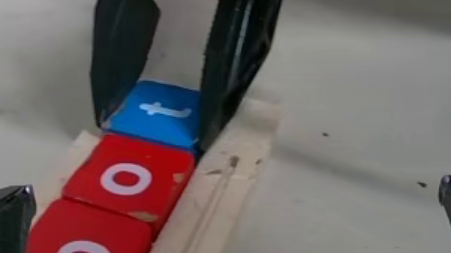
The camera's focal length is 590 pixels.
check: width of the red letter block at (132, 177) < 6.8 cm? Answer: Yes
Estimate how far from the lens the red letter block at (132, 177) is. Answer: About 17.2 cm.
